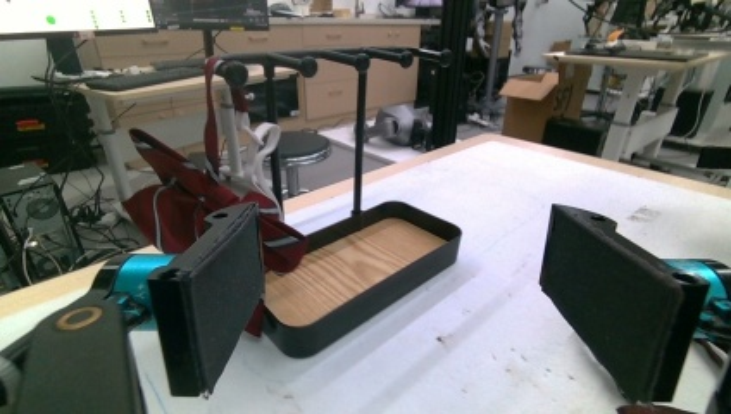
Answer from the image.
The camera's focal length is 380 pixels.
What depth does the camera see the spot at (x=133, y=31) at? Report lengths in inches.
56.6 inches
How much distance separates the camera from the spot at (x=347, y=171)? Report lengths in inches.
90.7 inches
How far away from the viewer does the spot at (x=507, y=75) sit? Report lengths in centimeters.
372.9 centimeters
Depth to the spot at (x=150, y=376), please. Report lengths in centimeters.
24.6 centimeters
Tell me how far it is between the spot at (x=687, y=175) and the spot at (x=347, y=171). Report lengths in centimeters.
202.3 centimeters
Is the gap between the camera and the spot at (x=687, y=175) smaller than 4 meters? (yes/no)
yes
